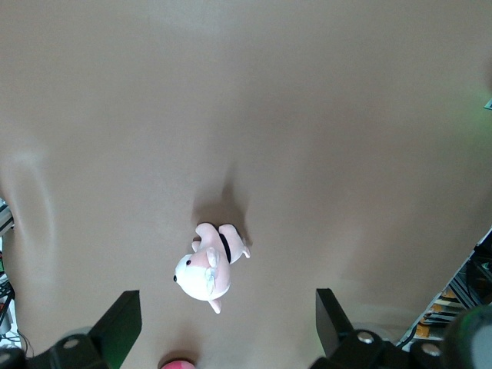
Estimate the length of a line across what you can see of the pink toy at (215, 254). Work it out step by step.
Real span ≈ 18.2 cm
Edges: (193, 297), (232, 225)
Span in pixels = sqrt((232 - 193)^2 + (297 - 225)^2) = 82 px
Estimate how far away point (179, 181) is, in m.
0.643
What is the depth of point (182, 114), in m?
0.571
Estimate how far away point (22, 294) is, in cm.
77.7
